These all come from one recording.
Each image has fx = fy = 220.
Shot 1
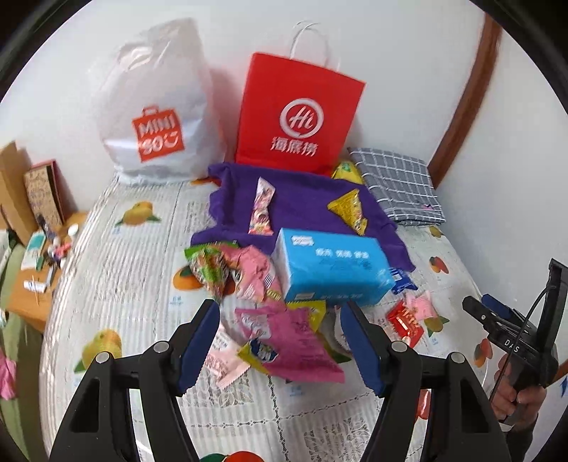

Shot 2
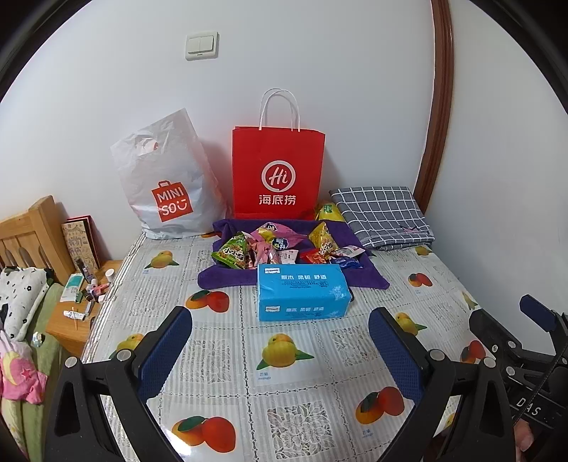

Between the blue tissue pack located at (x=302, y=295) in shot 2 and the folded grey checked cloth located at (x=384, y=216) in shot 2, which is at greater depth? Farther: the folded grey checked cloth
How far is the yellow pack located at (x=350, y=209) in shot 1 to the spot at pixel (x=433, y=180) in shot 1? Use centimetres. Approximately 54.7 cm.
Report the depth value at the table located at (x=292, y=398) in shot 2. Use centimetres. 24.7 cm.
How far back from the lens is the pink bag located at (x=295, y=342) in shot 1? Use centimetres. Looks like 18.5 cm.
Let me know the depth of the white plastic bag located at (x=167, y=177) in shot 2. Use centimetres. I'd say 43.6 cm.
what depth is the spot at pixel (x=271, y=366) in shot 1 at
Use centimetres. About 18.1 cm.
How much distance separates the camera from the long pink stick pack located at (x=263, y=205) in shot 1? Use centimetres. It's 35.7 cm away.
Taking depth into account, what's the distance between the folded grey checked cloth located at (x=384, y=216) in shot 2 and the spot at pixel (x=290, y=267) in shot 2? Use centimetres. I'd say 42.2 cm.
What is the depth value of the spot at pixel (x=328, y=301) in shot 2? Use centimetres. Approximately 34.8 cm.
